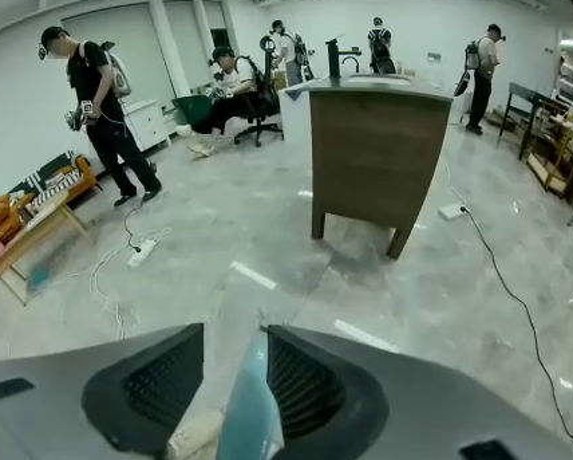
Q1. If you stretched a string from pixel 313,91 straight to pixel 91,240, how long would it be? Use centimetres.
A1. 189.8

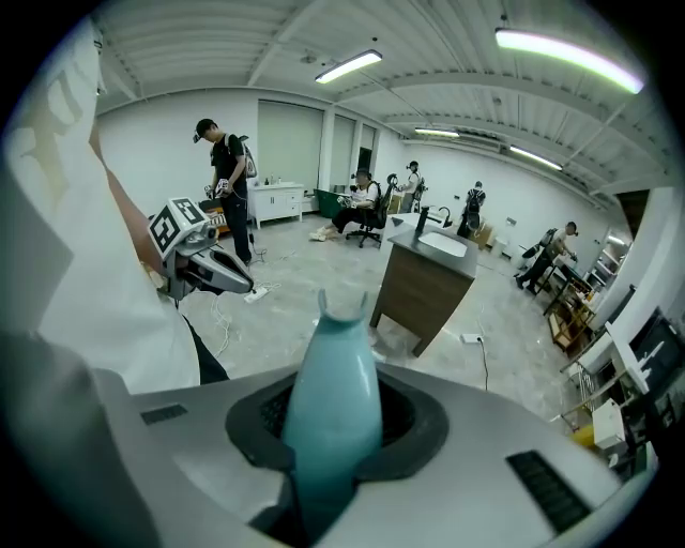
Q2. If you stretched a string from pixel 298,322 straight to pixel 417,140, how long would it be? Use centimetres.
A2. 581.9

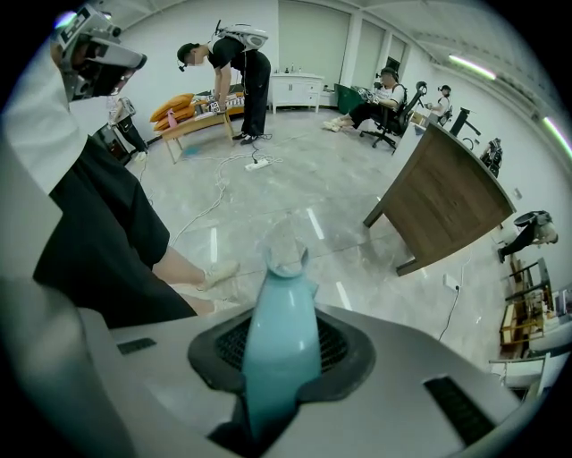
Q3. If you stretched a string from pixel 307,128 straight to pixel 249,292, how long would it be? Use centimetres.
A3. 228.2

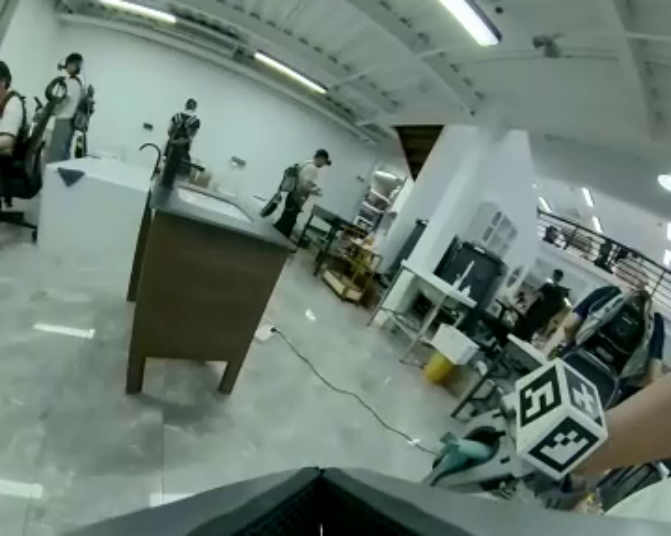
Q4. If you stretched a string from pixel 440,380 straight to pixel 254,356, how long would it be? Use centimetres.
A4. 181.2

